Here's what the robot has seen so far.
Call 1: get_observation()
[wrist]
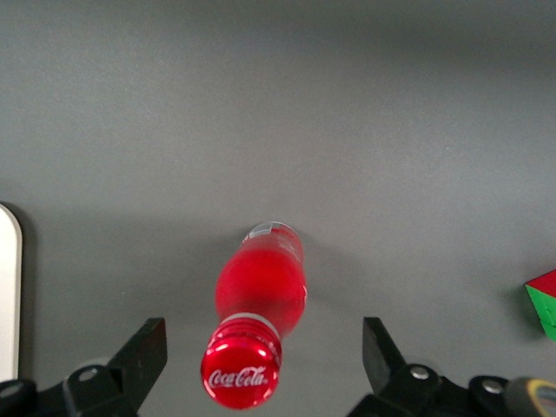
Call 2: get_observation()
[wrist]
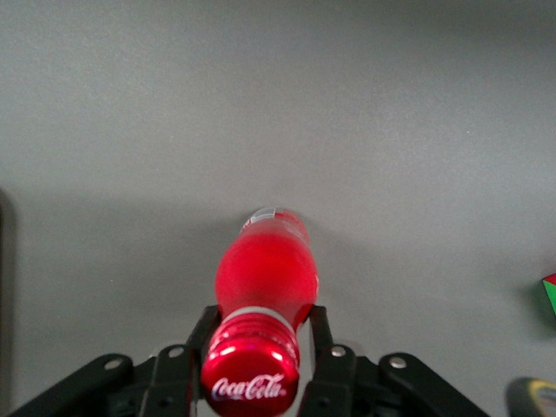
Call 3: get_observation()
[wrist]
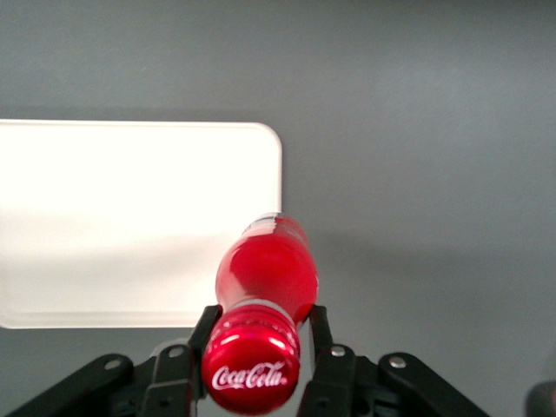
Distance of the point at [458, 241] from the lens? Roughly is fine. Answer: 46 cm.
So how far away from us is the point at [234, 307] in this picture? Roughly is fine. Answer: 11 cm.
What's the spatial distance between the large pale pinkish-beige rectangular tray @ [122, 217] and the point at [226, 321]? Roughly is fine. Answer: 37 cm.
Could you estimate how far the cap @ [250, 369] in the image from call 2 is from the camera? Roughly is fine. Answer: 10 cm.
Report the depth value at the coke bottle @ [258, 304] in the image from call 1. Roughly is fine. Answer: 15 cm.
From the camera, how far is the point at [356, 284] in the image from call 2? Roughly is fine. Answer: 28 cm.
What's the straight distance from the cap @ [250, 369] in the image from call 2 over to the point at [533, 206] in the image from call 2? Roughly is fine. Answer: 29 cm.
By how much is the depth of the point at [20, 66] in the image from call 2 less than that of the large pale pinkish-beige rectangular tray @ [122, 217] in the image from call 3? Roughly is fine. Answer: 17 cm.
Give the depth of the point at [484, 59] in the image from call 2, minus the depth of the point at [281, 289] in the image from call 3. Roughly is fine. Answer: 12 cm.
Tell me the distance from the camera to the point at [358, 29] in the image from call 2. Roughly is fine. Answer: 25 cm.
